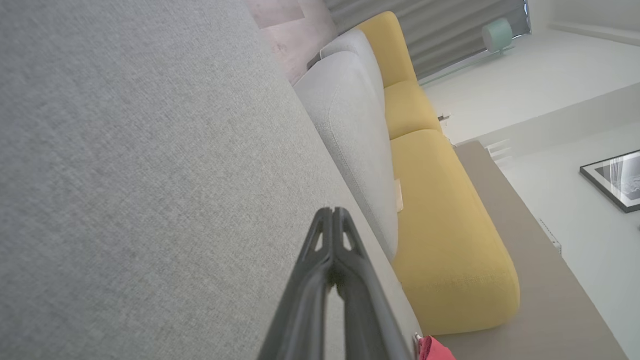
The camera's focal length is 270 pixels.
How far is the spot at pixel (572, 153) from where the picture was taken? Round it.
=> About 1.67 meters.
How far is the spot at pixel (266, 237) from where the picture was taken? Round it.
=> About 0.22 meters.
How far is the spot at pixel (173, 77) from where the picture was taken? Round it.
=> About 0.19 meters.
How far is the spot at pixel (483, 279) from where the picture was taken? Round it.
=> About 0.76 meters.
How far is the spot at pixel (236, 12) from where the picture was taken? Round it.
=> About 0.32 meters.
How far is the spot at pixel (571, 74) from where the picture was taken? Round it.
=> About 1.94 meters.
